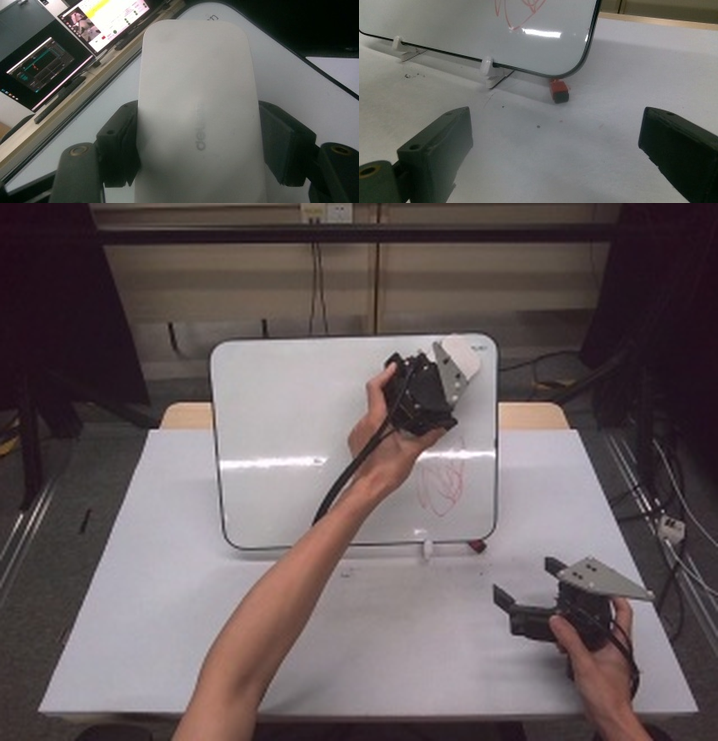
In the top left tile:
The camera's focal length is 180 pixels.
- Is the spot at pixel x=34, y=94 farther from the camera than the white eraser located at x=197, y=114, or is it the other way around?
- The spot at pixel x=34, y=94.
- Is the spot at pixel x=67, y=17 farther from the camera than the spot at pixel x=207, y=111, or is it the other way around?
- The spot at pixel x=67, y=17.
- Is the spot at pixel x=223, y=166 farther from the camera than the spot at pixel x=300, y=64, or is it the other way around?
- The spot at pixel x=300, y=64.
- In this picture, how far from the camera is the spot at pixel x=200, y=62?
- 0.095 m.
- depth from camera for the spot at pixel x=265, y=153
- 0.086 m.
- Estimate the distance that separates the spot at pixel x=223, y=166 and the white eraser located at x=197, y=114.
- 0.027 m.
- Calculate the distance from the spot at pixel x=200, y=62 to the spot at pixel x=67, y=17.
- 1.545 m.
